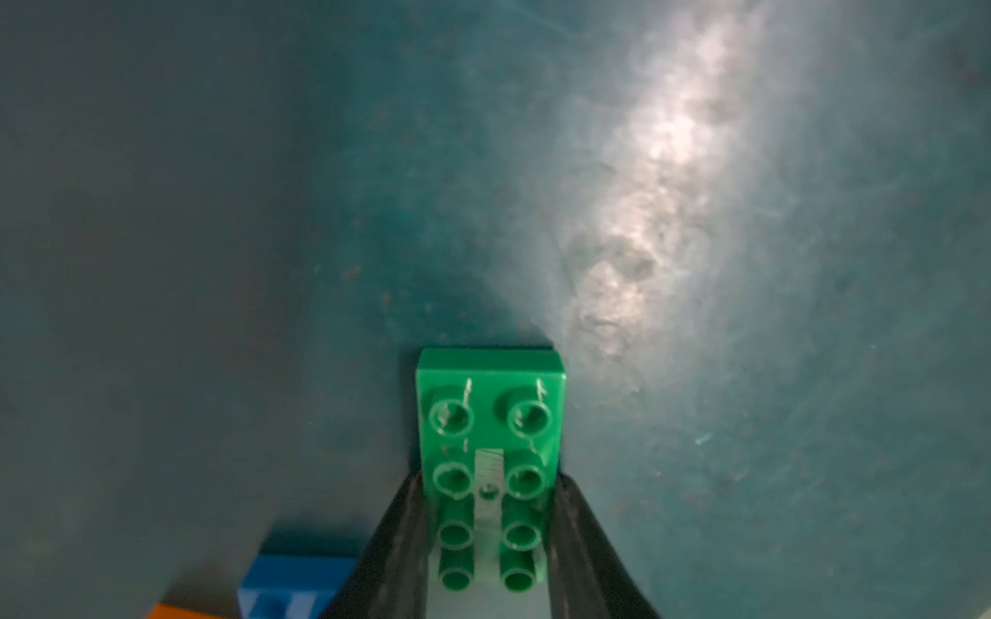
Splitting the picture with one vertical line so the dark blue rectangular brick near (x=294, y=587) and the dark green rectangular plastic brick near (x=491, y=403) land on different sides, which side gets the dark green rectangular plastic brick near (x=491, y=403): right or left?

right

To line the dark blue rectangular brick near (x=294, y=587) up horizontally with the dark green rectangular plastic brick near (x=491, y=403) in the image, which way should it not slide, right or left?

left

